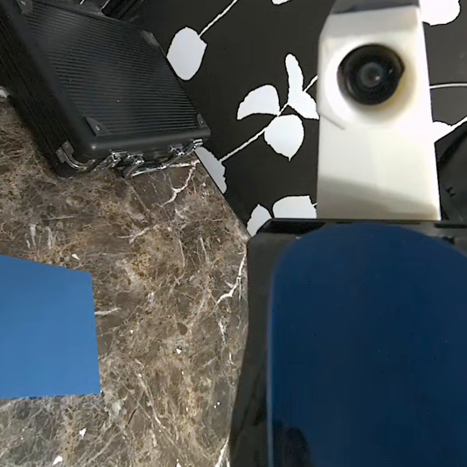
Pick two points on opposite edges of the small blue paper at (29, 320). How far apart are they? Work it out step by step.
Physical size ≈ 11.5 cm
Edge pixels: (29, 261), (29, 397)
Apparent size = 397 − 261 = 136 px
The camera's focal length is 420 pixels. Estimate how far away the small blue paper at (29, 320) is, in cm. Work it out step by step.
Depth = focal length × physical size / apparent size = 420 × 11.5 / 136 = 35.5 cm
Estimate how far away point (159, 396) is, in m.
0.449
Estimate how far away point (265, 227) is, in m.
0.142
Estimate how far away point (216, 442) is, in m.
0.483
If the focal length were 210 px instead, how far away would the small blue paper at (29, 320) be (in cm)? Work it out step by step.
Depth = focal length × physical size / apparent size = 210 × 11.5 / 136 = 17.8 cm
